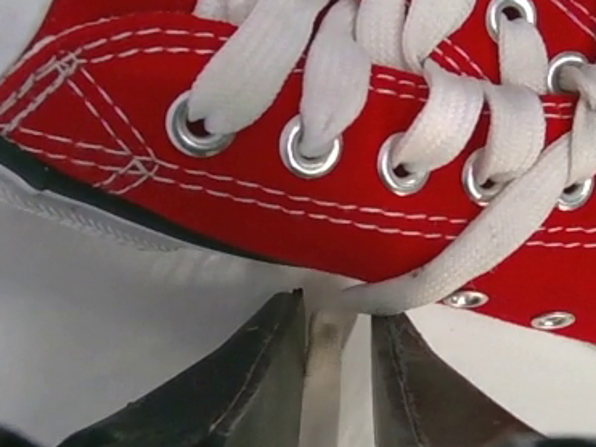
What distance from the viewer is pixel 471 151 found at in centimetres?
11.2

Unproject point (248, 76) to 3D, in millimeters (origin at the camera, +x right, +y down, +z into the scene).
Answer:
(-7, -21, 100)

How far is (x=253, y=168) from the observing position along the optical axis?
10.5 centimetres

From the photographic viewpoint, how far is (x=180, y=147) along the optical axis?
0.334 ft

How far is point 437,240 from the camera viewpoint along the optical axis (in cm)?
11.4

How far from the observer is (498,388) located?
17.9 centimetres

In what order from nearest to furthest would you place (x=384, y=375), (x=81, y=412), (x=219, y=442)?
1. (x=219, y=442)
2. (x=384, y=375)
3. (x=81, y=412)

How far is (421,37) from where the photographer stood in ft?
0.362

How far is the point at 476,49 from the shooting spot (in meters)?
0.118

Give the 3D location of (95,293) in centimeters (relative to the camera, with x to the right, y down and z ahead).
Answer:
(-3.9, 1.3, 13.8)

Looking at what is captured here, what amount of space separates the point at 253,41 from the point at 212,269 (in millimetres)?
60

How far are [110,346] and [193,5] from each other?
6.9cm

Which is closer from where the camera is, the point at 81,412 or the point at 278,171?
the point at 278,171

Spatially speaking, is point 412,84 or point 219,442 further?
point 412,84

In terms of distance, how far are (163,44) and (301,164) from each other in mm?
26

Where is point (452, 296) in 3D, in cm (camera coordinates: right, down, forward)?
(2.8, 1.3, 12.4)

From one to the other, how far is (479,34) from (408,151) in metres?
0.029

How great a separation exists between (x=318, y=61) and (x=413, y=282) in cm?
4.1

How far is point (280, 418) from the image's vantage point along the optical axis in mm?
108

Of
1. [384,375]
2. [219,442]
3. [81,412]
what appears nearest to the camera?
[219,442]

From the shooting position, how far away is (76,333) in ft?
0.448

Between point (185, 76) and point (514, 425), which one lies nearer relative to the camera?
point (514, 425)

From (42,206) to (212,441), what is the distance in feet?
0.222
